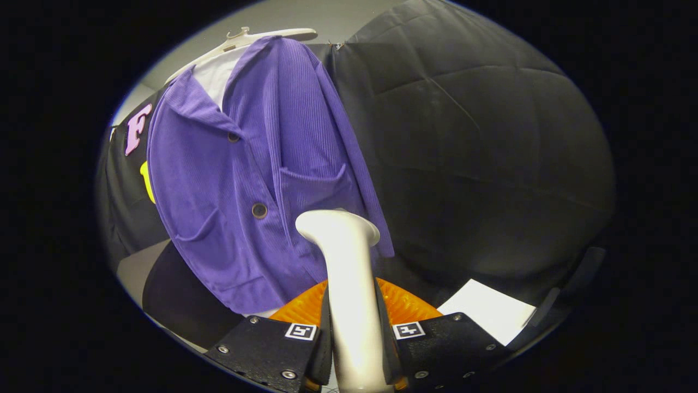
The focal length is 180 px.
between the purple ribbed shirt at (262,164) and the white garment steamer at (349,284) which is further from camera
The purple ribbed shirt.
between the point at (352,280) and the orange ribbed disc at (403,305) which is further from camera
The point at (352,280).
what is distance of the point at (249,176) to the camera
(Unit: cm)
20.3 cm.
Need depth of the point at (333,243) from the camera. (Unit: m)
0.141 m.
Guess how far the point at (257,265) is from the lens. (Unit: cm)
22.5 cm.
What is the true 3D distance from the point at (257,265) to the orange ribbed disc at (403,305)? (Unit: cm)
22.3 cm.
